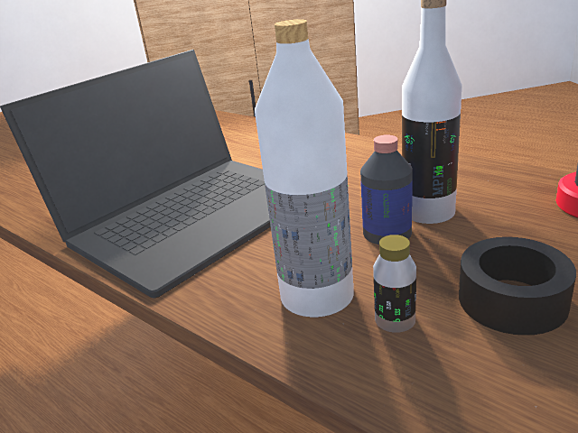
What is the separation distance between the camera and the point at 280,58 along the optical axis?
1.631 ft

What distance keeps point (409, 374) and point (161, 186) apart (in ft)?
1.808

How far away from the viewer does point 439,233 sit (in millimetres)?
732

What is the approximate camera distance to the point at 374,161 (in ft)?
2.240

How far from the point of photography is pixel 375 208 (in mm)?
697

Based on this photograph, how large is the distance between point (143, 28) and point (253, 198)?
0.951 meters

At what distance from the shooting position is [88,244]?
779 mm

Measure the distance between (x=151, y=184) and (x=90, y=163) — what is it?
107mm

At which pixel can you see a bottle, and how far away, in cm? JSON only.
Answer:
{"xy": [386, 192], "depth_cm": 68.0}

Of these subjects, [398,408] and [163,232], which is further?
[163,232]

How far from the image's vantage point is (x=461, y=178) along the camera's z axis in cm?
86.9

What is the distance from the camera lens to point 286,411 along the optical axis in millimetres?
1531

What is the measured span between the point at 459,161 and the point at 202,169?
0.451 m

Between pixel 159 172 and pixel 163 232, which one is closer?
pixel 163 232

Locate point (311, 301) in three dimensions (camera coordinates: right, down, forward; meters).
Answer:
(0.025, 0.095, 0.595)

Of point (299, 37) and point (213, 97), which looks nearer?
point (299, 37)

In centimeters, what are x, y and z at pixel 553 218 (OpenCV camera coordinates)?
(36.2, 0.3, 73.4)

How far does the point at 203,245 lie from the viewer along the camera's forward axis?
2.440 ft
